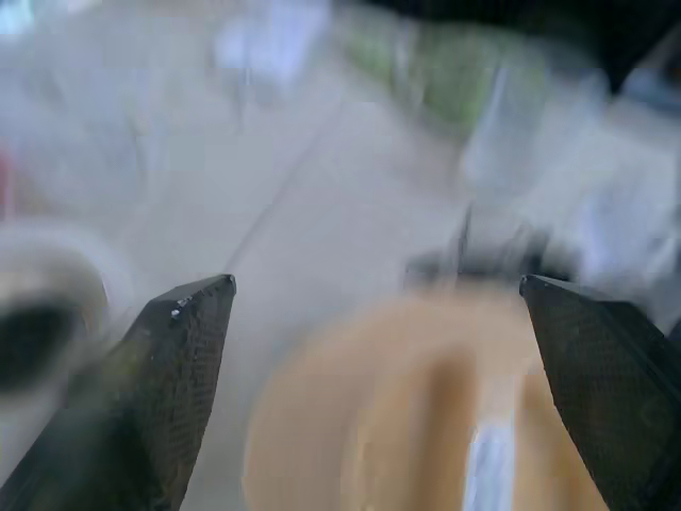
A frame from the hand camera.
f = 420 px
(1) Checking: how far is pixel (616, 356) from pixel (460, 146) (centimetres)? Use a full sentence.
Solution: The segment joining pixel (616, 356) and pixel (460, 146) has a length of 42.9 cm.
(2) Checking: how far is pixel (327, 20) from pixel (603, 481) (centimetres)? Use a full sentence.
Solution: The segment joining pixel (327, 20) and pixel (603, 481) has a length of 58.2 cm.
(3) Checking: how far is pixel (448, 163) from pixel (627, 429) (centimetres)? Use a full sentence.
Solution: The segment joining pixel (448, 163) and pixel (627, 429) has a length of 41.3 cm.
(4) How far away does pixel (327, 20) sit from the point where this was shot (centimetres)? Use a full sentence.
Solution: Along the camera's viewing axis, pixel (327, 20) is 53.6 cm out.
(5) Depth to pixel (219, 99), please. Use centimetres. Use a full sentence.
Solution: The range from the camera to pixel (219, 99) is 45.7 cm.
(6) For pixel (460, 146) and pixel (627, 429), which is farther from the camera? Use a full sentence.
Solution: From the camera's viewpoint, the farther of pixel (460, 146) and pixel (627, 429) is pixel (460, 146).
